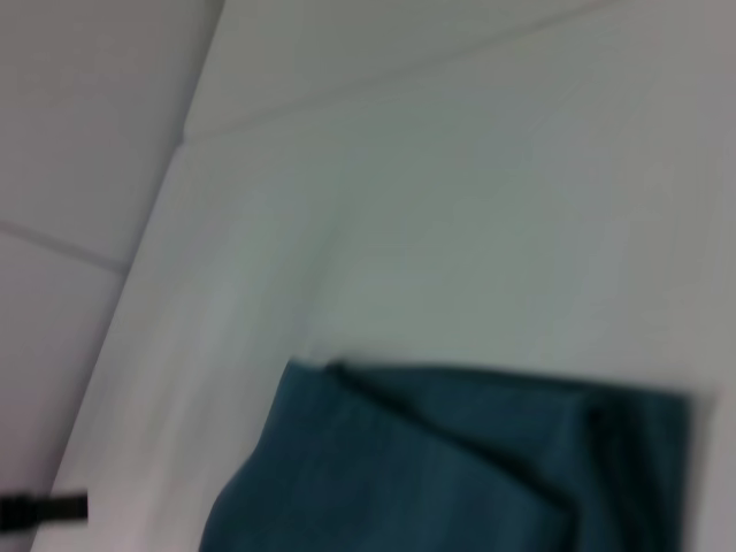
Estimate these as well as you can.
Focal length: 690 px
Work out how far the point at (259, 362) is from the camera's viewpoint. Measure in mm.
571 mm.
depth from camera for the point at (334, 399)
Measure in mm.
469 mm.
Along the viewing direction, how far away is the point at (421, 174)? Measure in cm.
49.6 cm.
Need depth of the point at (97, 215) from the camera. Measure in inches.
33.6 in.
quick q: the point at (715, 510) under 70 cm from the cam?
Yes.
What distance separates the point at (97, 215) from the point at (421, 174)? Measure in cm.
51.5 cm.
